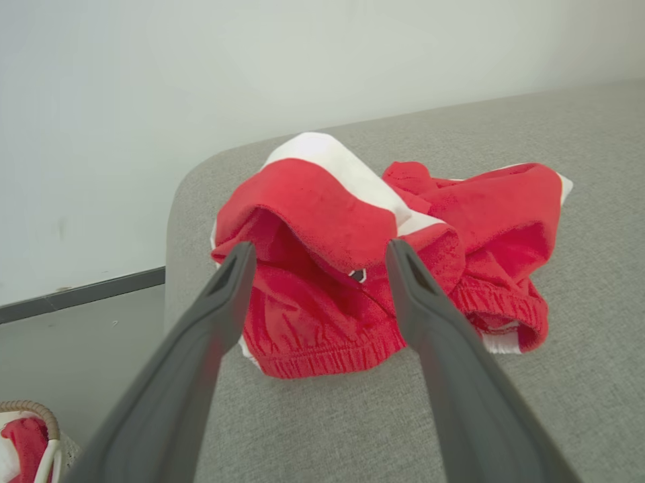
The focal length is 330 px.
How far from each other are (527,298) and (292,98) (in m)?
0.416

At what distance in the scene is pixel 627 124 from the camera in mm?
376

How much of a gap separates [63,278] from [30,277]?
55mm

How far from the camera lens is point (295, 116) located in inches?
19.56

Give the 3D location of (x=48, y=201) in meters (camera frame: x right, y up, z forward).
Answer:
(-0.431, 0.063, 0.488)

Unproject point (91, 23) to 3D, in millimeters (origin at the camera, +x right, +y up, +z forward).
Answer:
(-262, 249, 349)

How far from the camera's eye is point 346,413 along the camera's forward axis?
14.8 cm

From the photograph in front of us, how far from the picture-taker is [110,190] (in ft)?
1.653

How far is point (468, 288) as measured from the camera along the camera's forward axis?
164 millimetres

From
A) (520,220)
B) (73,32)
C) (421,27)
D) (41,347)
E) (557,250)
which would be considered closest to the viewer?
(520,220)

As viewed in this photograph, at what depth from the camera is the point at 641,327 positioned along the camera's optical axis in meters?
0.206

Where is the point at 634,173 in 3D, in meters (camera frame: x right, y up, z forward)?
(0.293, 0.064, 0.314)

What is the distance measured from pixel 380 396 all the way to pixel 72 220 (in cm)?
58.9

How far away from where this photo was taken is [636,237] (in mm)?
259

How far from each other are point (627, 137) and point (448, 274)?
0.354 meters

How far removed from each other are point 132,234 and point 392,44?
525mm

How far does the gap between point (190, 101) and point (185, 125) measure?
0.122 ft

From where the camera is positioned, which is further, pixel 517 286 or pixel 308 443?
pixel 517 286

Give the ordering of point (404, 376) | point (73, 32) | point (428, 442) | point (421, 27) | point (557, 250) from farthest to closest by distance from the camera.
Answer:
point (421, 27), point (73, 32), point (557, 250), point (404, 376), point (428, 442)

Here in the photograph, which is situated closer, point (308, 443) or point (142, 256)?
point (308, 443)

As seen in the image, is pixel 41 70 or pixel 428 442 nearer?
pixel 428 442

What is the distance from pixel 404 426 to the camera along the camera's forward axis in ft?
0.466

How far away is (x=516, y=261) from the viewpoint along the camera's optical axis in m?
0.187
